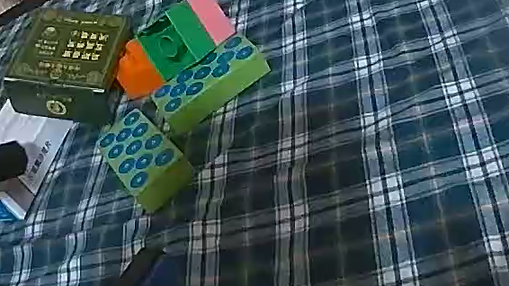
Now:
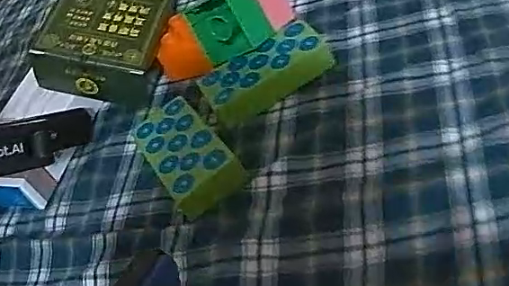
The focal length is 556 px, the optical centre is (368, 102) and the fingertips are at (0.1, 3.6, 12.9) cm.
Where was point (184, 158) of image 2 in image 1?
[139, 159]
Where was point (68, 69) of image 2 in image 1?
[39, 93]
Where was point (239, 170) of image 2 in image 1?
[187, 166]
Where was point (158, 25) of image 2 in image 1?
[116, 49]
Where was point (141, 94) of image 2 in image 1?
[104, 112]
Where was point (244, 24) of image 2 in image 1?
[187, 41]
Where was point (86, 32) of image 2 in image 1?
[53, 59]
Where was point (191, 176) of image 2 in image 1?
[145, 173]
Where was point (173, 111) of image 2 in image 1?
[130, 121]
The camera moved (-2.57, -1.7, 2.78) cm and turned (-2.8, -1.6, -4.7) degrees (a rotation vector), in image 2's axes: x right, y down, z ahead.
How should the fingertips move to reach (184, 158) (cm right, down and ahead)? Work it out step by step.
Same point in image 1: (139, 159)
Lens distortion: large, but it has little effect on this depth
Corrected for the turn = (139, 159) rotated by (2.8, 1.6, 4.7) degrees = (155, 113)
Disparity in y = 113 - 158 = -45 px
Pixels from centre = 113 - 102 = 11 px
Depth = (focal length * move down - pixels from centre * move ahead) / disparity = (556 * (-1.7) - 11 * 2.78) / (-45) = (-945.2 - 30.58) / (-45) = -975.78 / (-45) = 21.7 cm
Right of the camera ~ -7.5 cm
Down from the camera ~ 2.3 cm
Offset = (right, down, depth) - fingertips = (-7.5, 2.3, 21.7) - (0.1, 3.6, 12.9) = (-7.6, -1.3, 8.8) cm
Between the fingers? no
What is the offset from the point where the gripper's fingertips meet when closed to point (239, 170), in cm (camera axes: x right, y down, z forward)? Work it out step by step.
Same point in image 1: (187, 166)
Lens distortion: small
Corrected for the turn = (187, 166) rotated by (2.8, 1.6, 4.7) degrees = (201, 124)
Disparity in y = 124 - 170 = -46 px
Pixels from centre = 124 - 102 = 22 px
Depth = (focal length * move down - pixels from centre * move ahead) / disparity = (556 * (-1.7) - 22 * 2.78) / (-46) = (-945.2 - 61.16) / (-46) = -1006.36 / (-46) = 21.9 cm
Right of the camera = (x - centre x) * depth / focal length = (239 - 368) * 21.9 / 556 = -5.1 cm
Down from the camera = (y - centre y) * depth / focal length = (170 - 102) * 21.9 / 556 = 2.7 cm
Offset = (right, down, depth) - fingertips = (-5.1, 2.7, 21.9) - (0.1, 3.6, 12.9) = (-5.2, -0.9, 9.0) cm
Between the fingers? no
